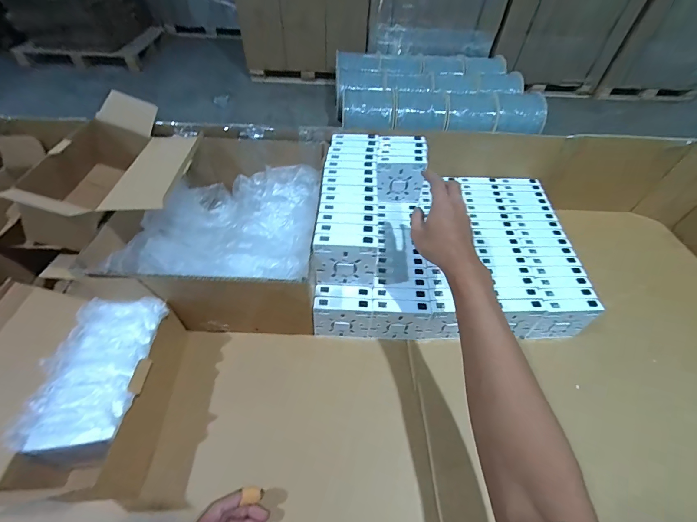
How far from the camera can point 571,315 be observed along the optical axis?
48.3 cm

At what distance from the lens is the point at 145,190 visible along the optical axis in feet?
1.651

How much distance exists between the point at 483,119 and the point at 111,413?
92.90 inches

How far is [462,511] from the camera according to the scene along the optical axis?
14.96 inches

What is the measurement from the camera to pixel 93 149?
1.880 ft

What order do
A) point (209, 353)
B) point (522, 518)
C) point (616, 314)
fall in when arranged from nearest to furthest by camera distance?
1. point (522, 518)
2. point (209, 353)
3. point (616, 314)

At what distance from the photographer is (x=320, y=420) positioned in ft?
1.421

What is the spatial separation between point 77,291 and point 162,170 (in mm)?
229

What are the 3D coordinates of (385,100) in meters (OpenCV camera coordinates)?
(0.246, -1.081, 2.139)

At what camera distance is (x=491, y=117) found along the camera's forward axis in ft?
6.888

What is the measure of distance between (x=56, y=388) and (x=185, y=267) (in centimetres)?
18.6

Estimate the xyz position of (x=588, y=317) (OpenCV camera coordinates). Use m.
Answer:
(0.370, 0.087, 0.490)

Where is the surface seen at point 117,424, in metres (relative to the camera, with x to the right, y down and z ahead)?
(-0.248, 0.175, 0.341)

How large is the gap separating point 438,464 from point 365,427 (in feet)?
0.341

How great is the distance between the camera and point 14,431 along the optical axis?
1.039 ft

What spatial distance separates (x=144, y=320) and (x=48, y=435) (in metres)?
0.141

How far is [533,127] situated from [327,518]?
8.110 ft

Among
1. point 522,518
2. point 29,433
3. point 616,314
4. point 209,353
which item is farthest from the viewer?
point 616,314

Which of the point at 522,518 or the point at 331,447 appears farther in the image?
the point at 331,447

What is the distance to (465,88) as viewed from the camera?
94.06 inches

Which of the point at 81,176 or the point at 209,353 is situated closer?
the point at 209,353

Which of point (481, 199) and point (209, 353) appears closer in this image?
point (209, 353)

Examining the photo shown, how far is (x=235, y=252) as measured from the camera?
530 millimetres
